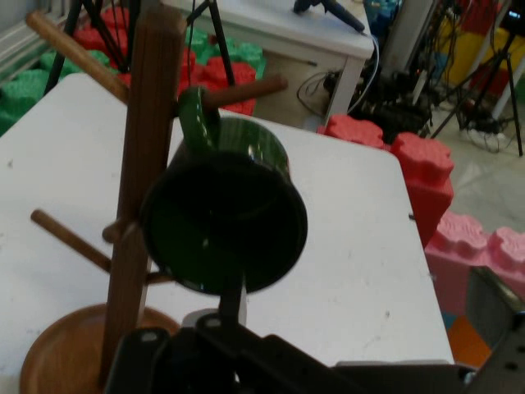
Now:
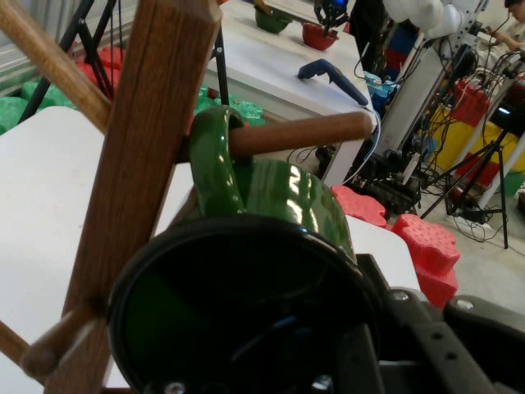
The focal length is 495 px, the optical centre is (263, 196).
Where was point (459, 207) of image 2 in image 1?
[472, 120]
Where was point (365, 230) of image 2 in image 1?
[361, 152]
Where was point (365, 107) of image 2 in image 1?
[362, 32]
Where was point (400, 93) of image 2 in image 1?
[402, 12]
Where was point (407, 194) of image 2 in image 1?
[417, 114]
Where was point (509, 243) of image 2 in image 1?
[523, 150]
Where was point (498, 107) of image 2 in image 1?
[507, 12]
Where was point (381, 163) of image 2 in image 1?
[389, 86]
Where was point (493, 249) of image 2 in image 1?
[507, 158]
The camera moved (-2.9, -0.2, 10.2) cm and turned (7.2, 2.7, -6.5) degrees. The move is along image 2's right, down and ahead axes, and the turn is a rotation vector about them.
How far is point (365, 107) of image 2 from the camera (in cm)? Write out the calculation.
In image 1: (362, 32)
Lens distortion: small
Without the rotation = (362, 32) rotated by (-7.2, -2.7, 6.5) degrees = (349, 110)
Shift in x = 349 − 365 = -16 px
Pixels from centre = 349 − 263 = 86 px
Depth = (focal length × move right − pixels from centre × move ahead) ÷ shift = (495 × (-2.9) − 86 × 10.2) ÷ (-16) = (-1435.5 − 877.2) ÷ (-16) = -2312.7 ÷ (-16) = 144.5 cm
